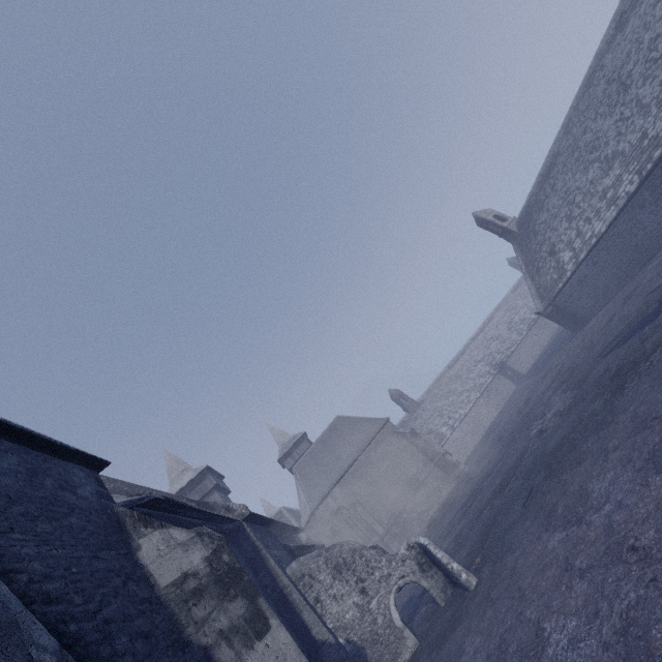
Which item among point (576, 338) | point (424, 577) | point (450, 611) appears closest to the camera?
point (450, 611)

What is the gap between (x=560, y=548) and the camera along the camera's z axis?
6.91m

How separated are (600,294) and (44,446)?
96.6 ft

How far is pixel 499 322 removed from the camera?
52.9m

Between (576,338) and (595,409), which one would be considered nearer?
(595,409)

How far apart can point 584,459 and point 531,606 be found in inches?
164

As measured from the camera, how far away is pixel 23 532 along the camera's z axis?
3.69 meters

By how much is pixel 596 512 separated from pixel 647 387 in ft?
12.7

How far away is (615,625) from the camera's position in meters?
4.39

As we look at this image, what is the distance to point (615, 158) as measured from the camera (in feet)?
62.2

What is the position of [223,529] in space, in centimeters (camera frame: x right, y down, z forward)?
(-404, 747, 1248)

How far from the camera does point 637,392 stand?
8.64 metres

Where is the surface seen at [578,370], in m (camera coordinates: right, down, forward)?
(12.40, 1.99, 16.56)

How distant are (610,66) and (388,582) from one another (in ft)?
95.7

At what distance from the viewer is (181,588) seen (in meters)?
5.09

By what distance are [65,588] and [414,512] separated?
27.1 m

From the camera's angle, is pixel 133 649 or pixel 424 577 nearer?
pixel 133 649

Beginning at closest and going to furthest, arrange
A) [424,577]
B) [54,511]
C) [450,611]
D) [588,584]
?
[54,511]
[588,584]
[450,611]
[424,577]

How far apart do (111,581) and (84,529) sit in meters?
0.87

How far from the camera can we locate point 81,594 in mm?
3682

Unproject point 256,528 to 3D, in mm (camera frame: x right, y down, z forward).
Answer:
(-3106, 8162, 13711)

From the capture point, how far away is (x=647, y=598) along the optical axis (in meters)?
4.24

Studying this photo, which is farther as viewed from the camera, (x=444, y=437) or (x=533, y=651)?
(x=444, y=437)
